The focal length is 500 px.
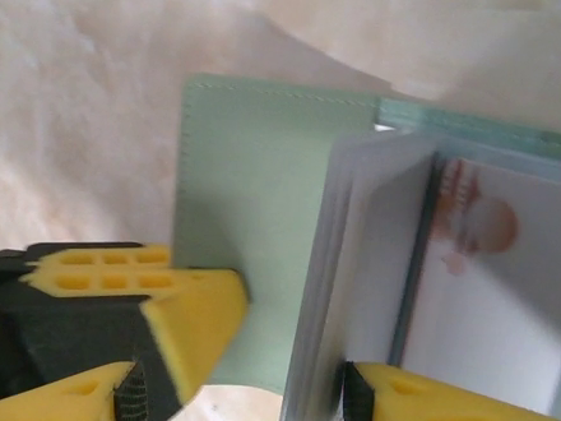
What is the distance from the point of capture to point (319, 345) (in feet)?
0.291

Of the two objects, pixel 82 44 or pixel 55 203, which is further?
pixel 55 203

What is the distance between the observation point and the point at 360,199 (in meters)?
0.089

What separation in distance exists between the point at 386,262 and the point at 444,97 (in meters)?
0.047

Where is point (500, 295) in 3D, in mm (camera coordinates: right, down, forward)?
(52, 20, 122)

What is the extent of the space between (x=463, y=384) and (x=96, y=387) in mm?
93

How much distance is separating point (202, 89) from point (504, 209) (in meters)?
0.088

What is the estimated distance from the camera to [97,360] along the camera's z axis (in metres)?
0.132

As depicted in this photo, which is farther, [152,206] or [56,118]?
[56,118]

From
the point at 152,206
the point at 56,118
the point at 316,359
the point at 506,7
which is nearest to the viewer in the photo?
the point at 316,359

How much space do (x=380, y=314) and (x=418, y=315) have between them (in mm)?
21

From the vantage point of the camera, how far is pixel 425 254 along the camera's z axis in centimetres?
13.2

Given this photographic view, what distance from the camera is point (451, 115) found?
12.9 centimetres

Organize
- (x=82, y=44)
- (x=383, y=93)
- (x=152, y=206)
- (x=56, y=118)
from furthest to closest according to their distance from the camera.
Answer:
(x=56, y=118), (x=82, y=44), (x=152, y=206), (x=383, y=93)

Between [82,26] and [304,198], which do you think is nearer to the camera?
[304,198]

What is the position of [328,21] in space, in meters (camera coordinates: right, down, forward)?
(0.014, -0.056, 0.149)

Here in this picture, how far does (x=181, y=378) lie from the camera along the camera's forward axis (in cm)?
14.0

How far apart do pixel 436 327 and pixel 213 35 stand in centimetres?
12.4

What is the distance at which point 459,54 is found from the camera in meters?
0.126

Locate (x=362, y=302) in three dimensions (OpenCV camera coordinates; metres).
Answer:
(0.017, 0.019, 0.104)

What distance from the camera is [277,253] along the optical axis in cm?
15.7

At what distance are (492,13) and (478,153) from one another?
0.108 ft

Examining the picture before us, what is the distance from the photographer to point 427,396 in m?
0.077
